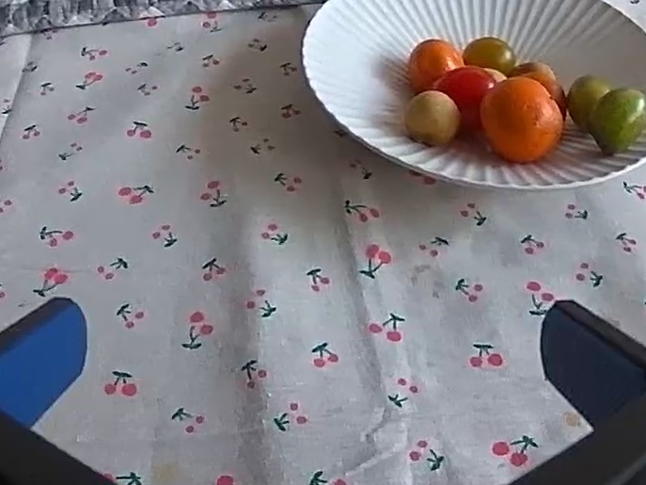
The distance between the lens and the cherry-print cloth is 12 inches.
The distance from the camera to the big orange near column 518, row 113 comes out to 13 inches.
